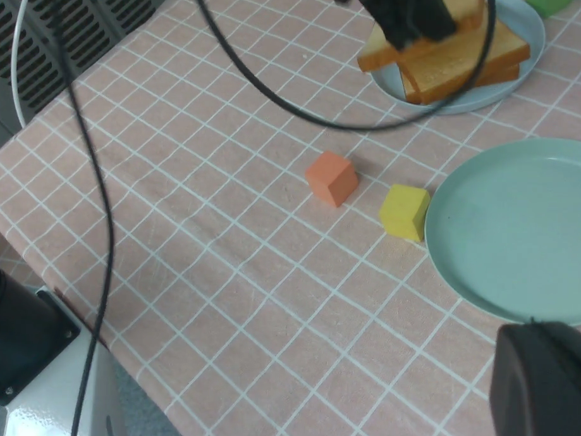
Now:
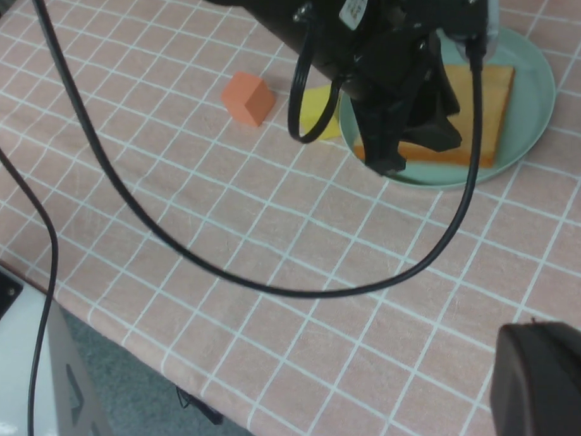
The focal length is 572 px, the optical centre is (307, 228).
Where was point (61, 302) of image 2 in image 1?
[113, 353]
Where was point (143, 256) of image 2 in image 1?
[201, 322]
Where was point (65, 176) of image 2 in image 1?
[141, 223]
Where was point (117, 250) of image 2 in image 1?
[177, 310]
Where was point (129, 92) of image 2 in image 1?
[217, 148]
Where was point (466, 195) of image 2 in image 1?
hidden
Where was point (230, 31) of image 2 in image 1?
[324, 103]
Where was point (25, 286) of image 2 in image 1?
[82, 329]
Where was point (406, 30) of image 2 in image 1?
moved
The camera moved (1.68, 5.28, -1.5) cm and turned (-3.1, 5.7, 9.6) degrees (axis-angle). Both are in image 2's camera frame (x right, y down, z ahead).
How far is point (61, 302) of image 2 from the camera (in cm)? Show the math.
In image 1: (113, 353)
Lens distortion: small
With the camera's turn undone = (113, 353) rotated by (3.1, -5.7, -9.6) degrees = (72, 361)
Parallax in y = 361 − 302 = 59 px
Pixels from centre = 361 − 228 = 133 px
Depth = (focal length × move down − pixels from centre × move ahead) ÷ parallax = (572 × 5.28 − 133 × (-1.5)) ÷ 59 = (3020.16 − (-199.5)) ÷ 59 = 3219.66 ÷ 59 = 54.6 cm
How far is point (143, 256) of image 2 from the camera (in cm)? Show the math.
In image 1: (201, 322)
Lens distortion: small
With the camera's turn undone = (201, 322) rotated by (3.1, -5.7, -9.6) degrees = (157, 314)
Parallax in y = 314 − 256 = 58 px
Pixels from centre = 314 − 228 = 86 px
Depth = (focal length × move down − pixels from centre × move ahead) ÷ parallax = (572 × 5.28 − 86 × (-1.5)) ÷ 58 = (3020.16 − (-129)) ÷ 58 = 3149.16 ÷ 58 = 54.3 cm
